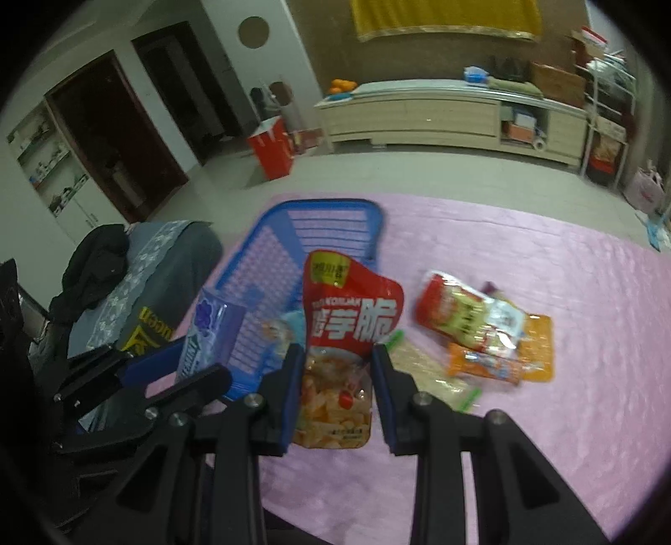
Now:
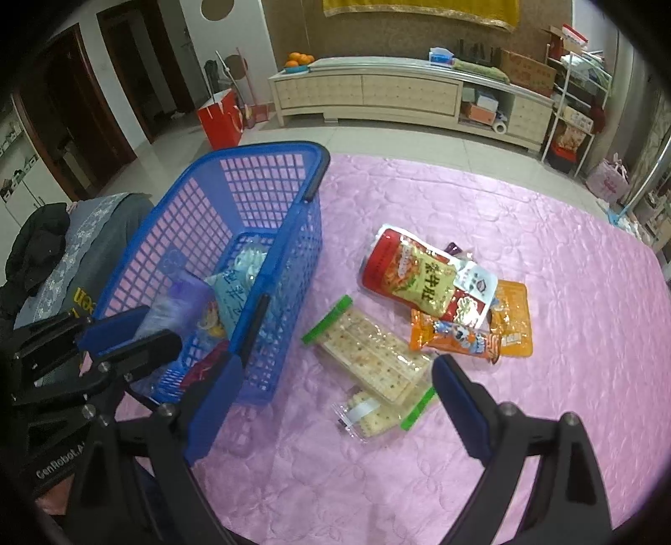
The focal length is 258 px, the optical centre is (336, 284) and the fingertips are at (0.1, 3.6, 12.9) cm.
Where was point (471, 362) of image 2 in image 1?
[498, 385]
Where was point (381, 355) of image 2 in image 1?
[425, 379]
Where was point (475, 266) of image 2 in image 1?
[505, 304]
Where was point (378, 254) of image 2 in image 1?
[425, 295]
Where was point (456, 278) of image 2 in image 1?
[488, 316]
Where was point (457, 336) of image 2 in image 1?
[485, 364]
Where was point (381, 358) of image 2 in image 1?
[425, 381]
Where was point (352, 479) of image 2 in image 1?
[393, 478]
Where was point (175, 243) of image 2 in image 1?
[254, 282]
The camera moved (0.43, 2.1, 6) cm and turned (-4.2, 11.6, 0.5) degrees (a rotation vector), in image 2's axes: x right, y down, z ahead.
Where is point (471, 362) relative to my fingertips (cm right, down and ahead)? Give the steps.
Same point in image 1: (498, 385)
Lens distortion: too large to triangulate
Depth by eye ≈ 22.1 cm
Right of the camera ≈ 13.3 cm
Down from the camera ≈ 7.6 cm
Offset = (right, down, depth) − fingertips = (13.3, 7.6, 22.1) − (0.1, 3.6, 12.9) = (13.2, 4.0, 9.2) cm
Is that point where the fingertips would close? no
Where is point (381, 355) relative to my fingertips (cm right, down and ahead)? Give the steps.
Same point in image 1: (425, 379)
Lens distortion: too large to triangulate
Depth by eye ≈ 21.6 cm
Right of the camera ≈ 4.0 cm
Down from the camera ≈ 6.2 cm
Offset = (right, down, depth) − fingertips = (4.0, 6.2, 21.6) − (0.1, 3.6, 12.9) = (3.9, 2.6, 8.7) cm
Is that point where the fingertips would close? no
